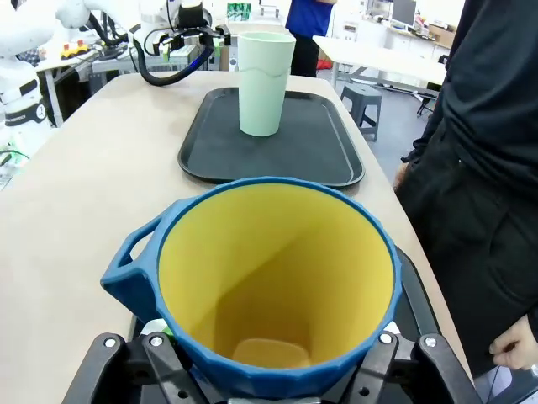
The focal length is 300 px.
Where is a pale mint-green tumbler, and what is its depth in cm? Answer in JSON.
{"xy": [266, 52], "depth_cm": 39.3}
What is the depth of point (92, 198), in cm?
34.9
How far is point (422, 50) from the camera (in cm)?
331.6
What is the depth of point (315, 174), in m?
0.418
